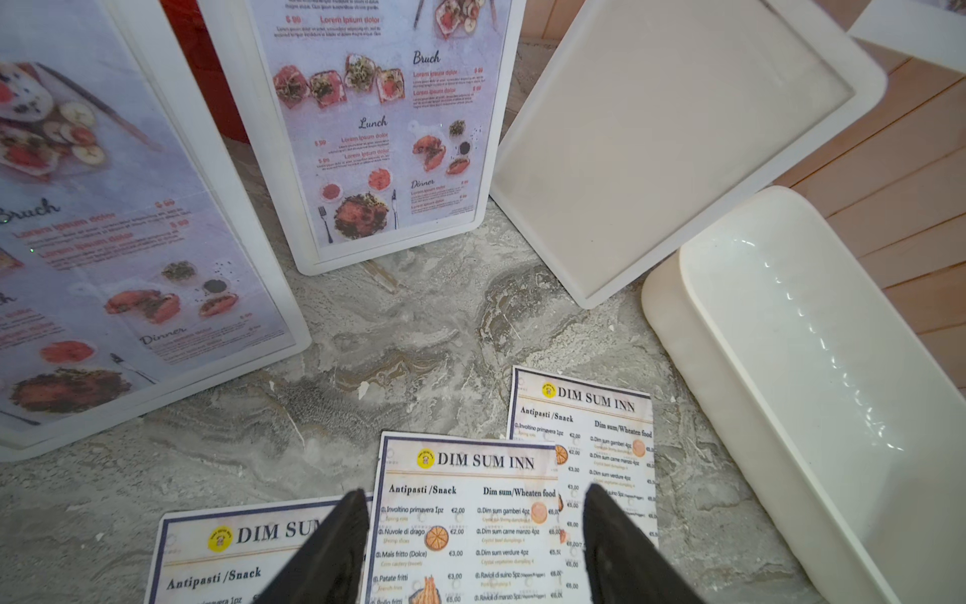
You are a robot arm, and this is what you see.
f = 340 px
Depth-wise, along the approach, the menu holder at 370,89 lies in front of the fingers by 16.1 centimetres.
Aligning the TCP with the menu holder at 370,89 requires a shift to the left.
